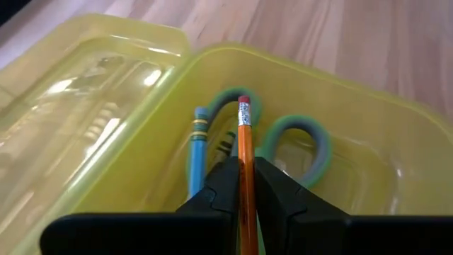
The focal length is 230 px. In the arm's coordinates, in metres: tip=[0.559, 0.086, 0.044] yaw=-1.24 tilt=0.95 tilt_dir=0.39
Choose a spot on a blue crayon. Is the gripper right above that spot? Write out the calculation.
Blue crayon: pixel (197, 144)
Going straight down, the gripper lands at: (250, 189)
Offset right in the image ≈ -0.027 m
Offset up in the image ≈ 0.017 m
Image right, in the arm's axes = (cos(yaw), sin(yaw)) = (cos(-1.24), sin(-1.24)) = (0.325, -0.946)
Image up, in the arm's axes = (-sin(yaw), cos(yaw)) = (0.946, 0.325)
Move = offset right × image right + offset up × image up = -0.027 × (0.325, -0.946) + 0.017 × (0.946, 0.325) = (0.007, 0.031) m
New position = tip + move = (0.559, 0.086) + (0.007, 0.031) = (0.566, 0.117) m
Length of the move = √(0.007² + 0.031²) = 0.032 m
Lined up (within 0.02 m)? 0.032 ≥ 0.02, so no
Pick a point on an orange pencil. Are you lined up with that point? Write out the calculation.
Orange pencil: pixel (245, 131)
Going straight down, the gripper lands at: (250, 189)
Offset right in the image ≈ -0.001 m
Offset up in the image ≈ 0.016 m
Image right, in the arm's axes = (cos(yaw), sin(yaw)) = (cos(-1.24), sin(-1.24)) = (0.325, -0.946)
Image up, in the arm's axes = (-sin(yaw), cos(yaw)) = (0.946, 0.325)
Move = offset right × image right + offset up × image up = -0.001 × (0.325, -0.946) + 0.016 × (0.946, 0.325) = (0.015, 0.006) m
New position = tip + move = (0.559, 0.086) + (0.015, 0.006) = (0.574, 0.092) m
Length of the move = √(0.015² + 0.006²) = 0.016 m
Lined up (within 0.02 m)? 0.016 < 0.02, so yes
